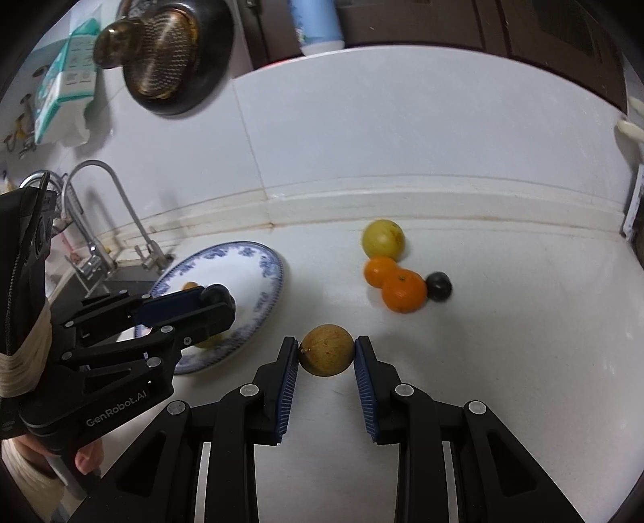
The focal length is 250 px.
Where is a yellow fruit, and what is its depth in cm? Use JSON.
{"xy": [383, 237], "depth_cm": 24.9}
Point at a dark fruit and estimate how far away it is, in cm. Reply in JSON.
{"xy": [439, 285], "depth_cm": 20.8}
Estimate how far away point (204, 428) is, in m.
0.059
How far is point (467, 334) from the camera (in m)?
0.190
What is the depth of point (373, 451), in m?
0.138
